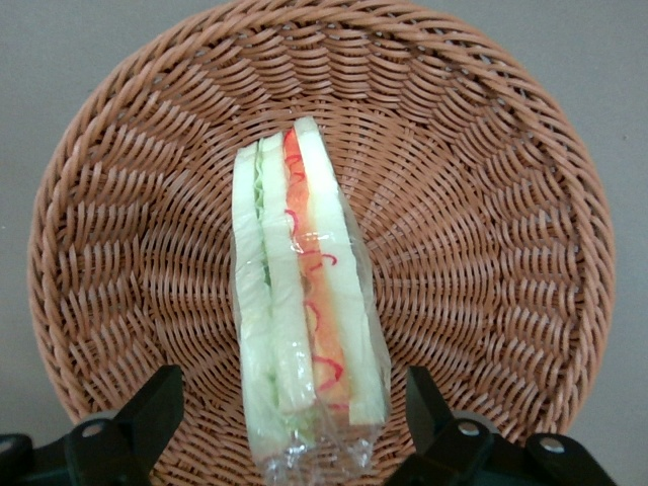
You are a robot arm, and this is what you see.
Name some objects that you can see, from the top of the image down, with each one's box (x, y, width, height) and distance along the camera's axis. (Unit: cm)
brown wicker basket: [29, 0, 585, 485], 23.0 cm
wrapped sandwich: [232, 117, 158, 367], 13.1 cm

